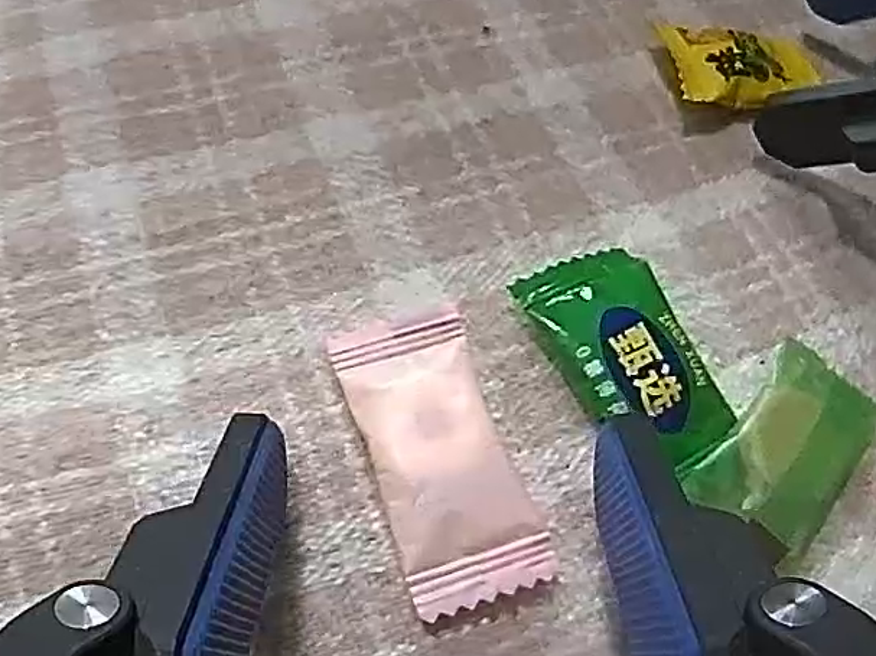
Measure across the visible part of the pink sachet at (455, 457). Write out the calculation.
Physical size: about 2.0 cm
Opposite edges: (377, 484), (502, 441)
Apparent size = sqrt((502 - 377)^2 + (484 - 441)^2) = 132 px
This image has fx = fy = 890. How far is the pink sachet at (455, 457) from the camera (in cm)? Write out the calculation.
Depth = focal length * physical size / apparent size = 890 * 2.0 / 132 = 13.5 cm
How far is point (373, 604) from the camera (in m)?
0.119
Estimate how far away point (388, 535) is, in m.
0.126
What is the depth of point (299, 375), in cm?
14.1
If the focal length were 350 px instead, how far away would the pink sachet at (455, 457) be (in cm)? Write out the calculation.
Depth = focal length * physical size / apparent size = 350 * 2.0 / 132 = 5.3 cm
